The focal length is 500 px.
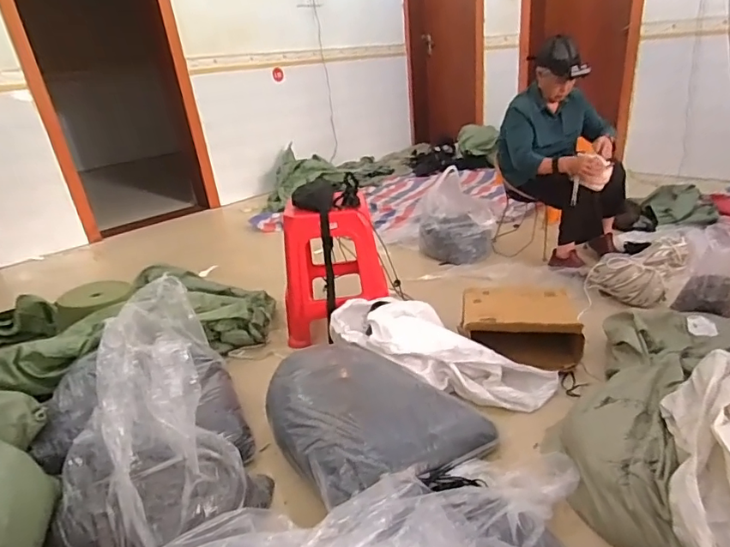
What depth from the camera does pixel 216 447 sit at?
1.172 metres

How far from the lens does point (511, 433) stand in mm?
1293

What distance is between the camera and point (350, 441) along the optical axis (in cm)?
111.5

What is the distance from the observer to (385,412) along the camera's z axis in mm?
1175

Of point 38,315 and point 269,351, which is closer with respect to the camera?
point 269,351

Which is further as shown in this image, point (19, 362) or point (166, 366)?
point (19, 362)

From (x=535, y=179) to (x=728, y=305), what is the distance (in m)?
0.999

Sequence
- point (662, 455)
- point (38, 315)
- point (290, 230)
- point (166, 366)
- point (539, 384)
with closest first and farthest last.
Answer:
point (662, 455), point (166, 366), point (539, 384), point (290, 230), point (38, 315)

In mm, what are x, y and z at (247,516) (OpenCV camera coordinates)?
(-237, 497, 1000)

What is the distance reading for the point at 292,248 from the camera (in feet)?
6.019

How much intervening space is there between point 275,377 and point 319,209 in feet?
2.081

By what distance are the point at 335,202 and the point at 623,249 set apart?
59.58 inches

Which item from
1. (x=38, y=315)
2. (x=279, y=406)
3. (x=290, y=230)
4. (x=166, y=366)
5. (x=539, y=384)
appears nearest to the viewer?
(x=166, y=366)

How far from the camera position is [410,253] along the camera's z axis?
2.775m

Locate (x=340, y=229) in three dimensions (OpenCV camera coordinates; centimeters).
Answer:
(-7.9, -15.0, 180.7)

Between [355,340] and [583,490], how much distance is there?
743mm

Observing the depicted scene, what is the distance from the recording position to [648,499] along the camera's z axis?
92.6 cm

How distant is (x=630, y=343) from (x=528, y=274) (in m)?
0.853

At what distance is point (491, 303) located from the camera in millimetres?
1775

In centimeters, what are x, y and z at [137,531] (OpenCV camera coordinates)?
(-43.7, 50.2, 96.1)

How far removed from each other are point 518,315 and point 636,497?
81.1cm

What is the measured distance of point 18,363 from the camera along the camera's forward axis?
4.738 feet

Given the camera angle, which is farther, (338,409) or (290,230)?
(290,230)
